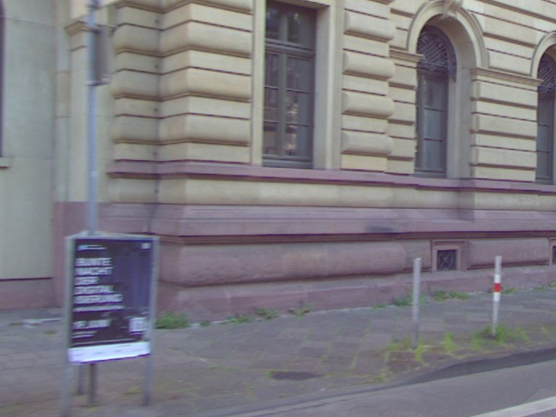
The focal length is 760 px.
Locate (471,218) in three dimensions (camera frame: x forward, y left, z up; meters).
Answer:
(12.16, -3.19, -0.16)

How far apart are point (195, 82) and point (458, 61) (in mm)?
5421

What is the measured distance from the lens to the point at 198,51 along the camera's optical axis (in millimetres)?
9220

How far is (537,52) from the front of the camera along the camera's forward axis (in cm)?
1321

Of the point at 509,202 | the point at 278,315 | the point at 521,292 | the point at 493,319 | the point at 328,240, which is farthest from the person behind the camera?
the point at 509,202

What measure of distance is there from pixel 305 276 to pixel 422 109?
4047 millimetres

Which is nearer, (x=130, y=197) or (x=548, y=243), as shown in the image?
(x=130, y=197)

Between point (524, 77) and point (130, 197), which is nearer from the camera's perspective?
point (130, 197)

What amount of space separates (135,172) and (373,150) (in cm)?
334

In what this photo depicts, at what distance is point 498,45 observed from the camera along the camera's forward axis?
12690 mm

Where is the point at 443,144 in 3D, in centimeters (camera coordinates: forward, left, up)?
(1287, -287, 106)

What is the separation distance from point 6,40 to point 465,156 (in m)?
7.23

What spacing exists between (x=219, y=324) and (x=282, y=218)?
5.25 ft

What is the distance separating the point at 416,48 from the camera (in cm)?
1206

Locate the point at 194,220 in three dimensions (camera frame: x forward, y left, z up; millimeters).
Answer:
(8964, 940, -132)

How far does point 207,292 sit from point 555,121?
8.68 meters

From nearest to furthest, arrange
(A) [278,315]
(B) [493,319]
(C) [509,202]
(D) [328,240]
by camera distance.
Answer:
(B) [493,319] < (A) [278,315] < (D) [328,240] < (C) [509,202]

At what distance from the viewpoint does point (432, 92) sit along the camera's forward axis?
43.7ft

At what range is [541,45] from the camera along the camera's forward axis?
13.4 metres

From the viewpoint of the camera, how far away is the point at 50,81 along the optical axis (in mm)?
9772

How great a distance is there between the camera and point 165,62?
9745 mm

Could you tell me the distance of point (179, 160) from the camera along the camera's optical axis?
921 cm

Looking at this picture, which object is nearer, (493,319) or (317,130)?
(493,319)
